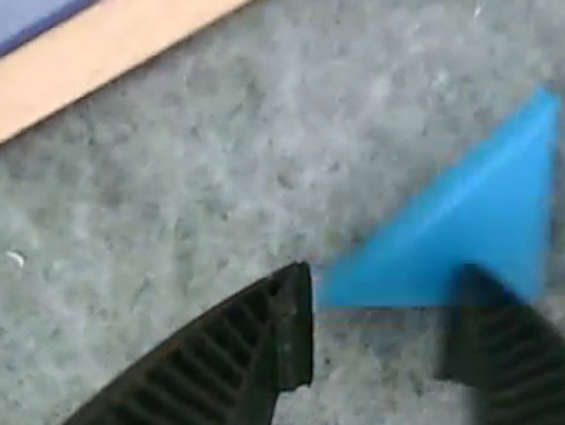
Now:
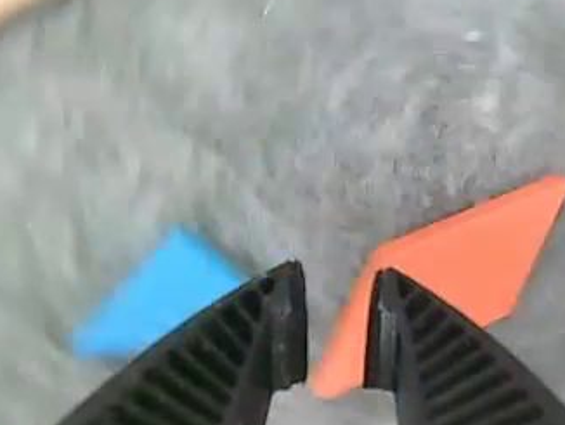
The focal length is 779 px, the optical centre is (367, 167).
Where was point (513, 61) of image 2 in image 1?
out of view
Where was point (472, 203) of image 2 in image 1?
out of view
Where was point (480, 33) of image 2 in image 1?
out of view
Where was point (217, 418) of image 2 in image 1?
on the gripper
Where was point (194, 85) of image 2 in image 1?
out of view
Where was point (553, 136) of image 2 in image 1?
out of view
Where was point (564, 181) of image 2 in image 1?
out of view
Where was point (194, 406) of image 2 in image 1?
on the gripper
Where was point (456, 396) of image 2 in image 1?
on the gripper
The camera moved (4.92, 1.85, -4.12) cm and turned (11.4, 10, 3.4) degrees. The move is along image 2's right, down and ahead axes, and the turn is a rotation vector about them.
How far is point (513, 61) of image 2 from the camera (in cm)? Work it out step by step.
Same point in image 1: out of view, so can't triangulate
Estimated depth: about 18.0 cm
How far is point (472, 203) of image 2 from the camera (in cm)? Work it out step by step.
Same point in image 1: out of view, so can't triangulate
Estimated depth: about 18.3 cm
